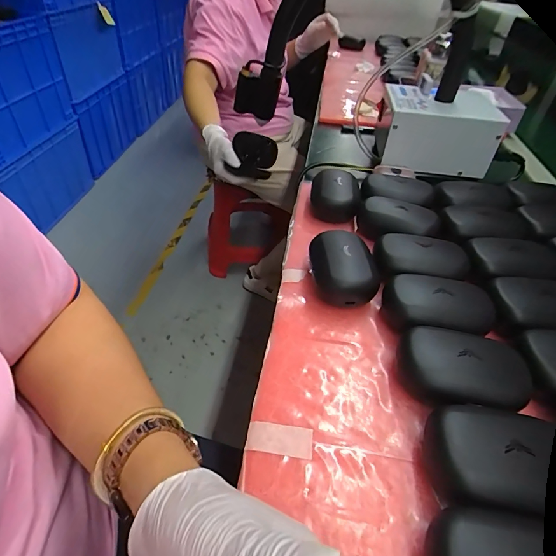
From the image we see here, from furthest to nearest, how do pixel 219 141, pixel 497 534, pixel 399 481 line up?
pixel 219 141 → pixel 399 481 → pixel 497 534

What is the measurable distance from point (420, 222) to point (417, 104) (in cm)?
21.6

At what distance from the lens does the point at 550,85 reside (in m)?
1.117

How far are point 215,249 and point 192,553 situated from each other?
1261 millimetres

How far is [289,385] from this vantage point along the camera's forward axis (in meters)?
0.265

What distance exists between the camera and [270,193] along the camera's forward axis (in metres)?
1.064

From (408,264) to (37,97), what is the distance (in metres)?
1.567

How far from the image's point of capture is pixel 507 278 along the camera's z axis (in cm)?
31.6

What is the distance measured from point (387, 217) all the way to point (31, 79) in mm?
1501

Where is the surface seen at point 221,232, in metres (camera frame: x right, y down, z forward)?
(-0.214, -0.171, 1.343)

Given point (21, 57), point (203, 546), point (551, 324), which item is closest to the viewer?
point (203, 546)

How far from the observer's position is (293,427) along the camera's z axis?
0.795 feet

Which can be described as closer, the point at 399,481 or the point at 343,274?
the point at 399,481

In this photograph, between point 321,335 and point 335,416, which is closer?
point 335,416

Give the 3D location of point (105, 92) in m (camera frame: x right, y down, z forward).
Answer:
(-0.846, -0.909, 1.752)

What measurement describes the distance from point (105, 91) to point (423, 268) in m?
1.949

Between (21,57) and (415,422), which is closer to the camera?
(415,422)

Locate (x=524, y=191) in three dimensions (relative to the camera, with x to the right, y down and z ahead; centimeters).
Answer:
(29.6, -10.4, 42.9)

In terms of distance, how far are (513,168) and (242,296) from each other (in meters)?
0.931

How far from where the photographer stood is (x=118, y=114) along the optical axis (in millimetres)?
1885

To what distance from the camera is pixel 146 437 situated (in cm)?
20.1

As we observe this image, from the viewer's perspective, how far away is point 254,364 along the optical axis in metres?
1.126

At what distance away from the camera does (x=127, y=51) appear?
181.8 cm
